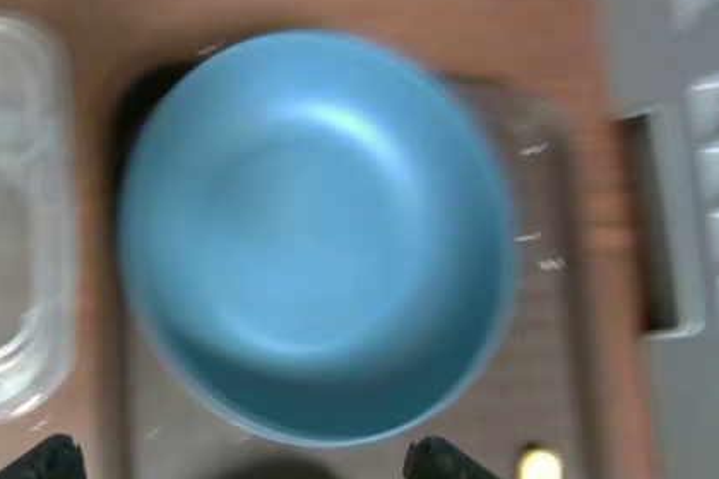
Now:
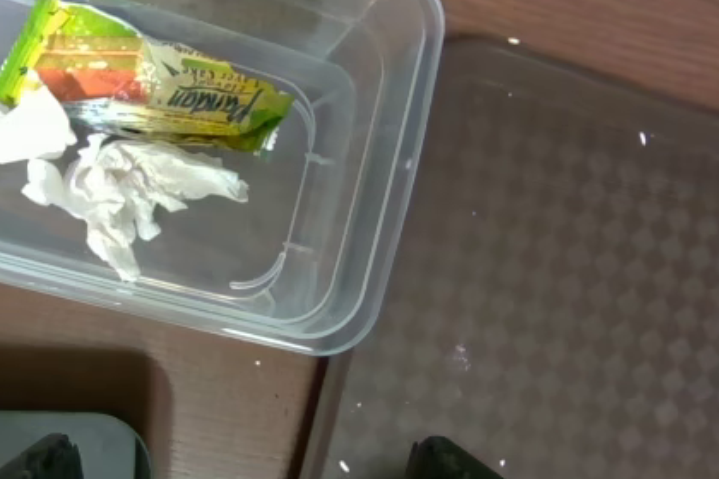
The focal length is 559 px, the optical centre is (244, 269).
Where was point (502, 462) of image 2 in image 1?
[307, 438]
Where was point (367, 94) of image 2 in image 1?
[72, 133]
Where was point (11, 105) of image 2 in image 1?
out of view
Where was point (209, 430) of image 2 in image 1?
out of view
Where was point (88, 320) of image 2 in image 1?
out of view
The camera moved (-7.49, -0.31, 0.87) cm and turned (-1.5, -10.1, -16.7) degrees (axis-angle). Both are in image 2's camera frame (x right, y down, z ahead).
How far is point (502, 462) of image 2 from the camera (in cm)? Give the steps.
Same point in image 1: (307, 438)
Lens distortion: small
Corrected for the turn = (307, 438) rotated by (1.5, 10.1, 16.7) degrees = (356, 452)
Disparity in x = 356 - 502 = -146 px
Pixels from centre = 356 - 244 = 112 px
Depth = (focal length · move right - pixels from centre · move ahead) / disparity = (559 · (-7.49) - 112 · 0.87) / (-146) = (-4186.91 - 97.44) / (-146) = -4284.35 / (-146) = 29.3 cm
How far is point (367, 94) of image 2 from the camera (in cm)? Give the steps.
Same point in image 1: (72, 133)
Lens distortion: small
Corrected for the turn = (72, 133) rotated by (1.5, 10.1, 16.7) degrees = (220, 93)
Disparity in x = 220 - 367 = -147 px
Pixels from centre = 220 - 244 = -24 px
Depth = (focal length · move right - pixels from centre · move ahead) / disparity = (559 · (-7.49) - (-24) · 0.87) / (-147) = (-4186.91 - (-20.88)) / (-147) = -4166.03 / (-147) = 28.3 cm
